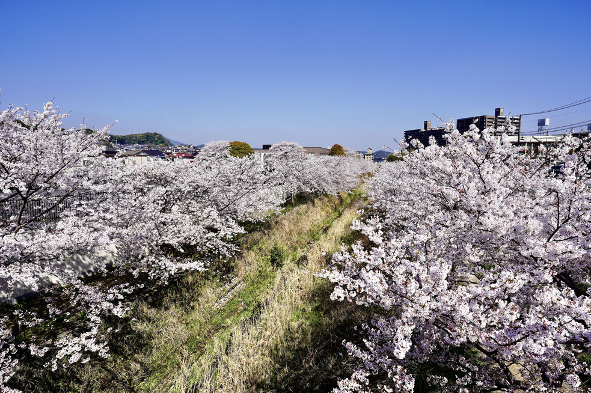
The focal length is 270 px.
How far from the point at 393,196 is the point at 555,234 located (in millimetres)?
8722

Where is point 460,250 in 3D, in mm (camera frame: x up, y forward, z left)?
(-831, 4096, -2520)

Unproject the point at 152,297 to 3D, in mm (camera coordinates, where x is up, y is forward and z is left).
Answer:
(-2810, 7460, 3968)

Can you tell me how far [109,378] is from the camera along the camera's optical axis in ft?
16.4

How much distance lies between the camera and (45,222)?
5.93 m

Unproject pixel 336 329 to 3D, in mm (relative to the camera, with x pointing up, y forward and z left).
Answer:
(-2966, 6019, -926)

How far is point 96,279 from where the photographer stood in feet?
27.2

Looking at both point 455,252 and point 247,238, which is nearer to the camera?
point 455,252

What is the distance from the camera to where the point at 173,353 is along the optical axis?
5637 mm

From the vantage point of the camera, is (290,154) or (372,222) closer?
(372,222)

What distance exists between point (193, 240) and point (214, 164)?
10.8ft

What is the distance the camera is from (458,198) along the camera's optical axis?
425cm

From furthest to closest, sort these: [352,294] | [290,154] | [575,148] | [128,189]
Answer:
[290,154] → [128,189] → [575,148] → [352,294]

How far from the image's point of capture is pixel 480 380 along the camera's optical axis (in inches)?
129

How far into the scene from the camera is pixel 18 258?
454 centimetres

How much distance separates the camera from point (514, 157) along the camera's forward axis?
7.02m

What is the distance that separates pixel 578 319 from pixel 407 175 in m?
8.93

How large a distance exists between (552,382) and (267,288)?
21.2 ft

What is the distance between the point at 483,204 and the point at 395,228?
244 inches

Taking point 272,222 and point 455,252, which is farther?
point 272,222

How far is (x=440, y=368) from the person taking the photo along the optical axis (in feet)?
15.4

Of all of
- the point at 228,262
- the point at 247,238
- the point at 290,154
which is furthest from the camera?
the point at 290,154

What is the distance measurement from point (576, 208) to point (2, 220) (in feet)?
32.7
